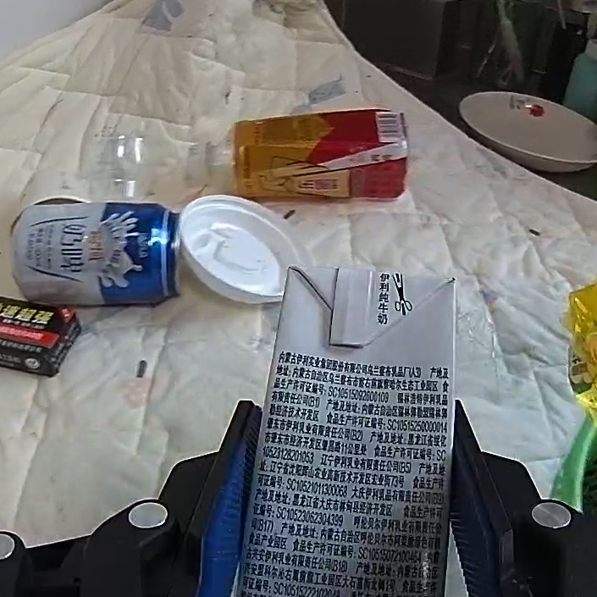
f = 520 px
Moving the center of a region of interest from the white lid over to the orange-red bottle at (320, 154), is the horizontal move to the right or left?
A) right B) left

A) right

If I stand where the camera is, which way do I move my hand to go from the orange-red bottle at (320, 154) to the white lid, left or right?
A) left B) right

A) left

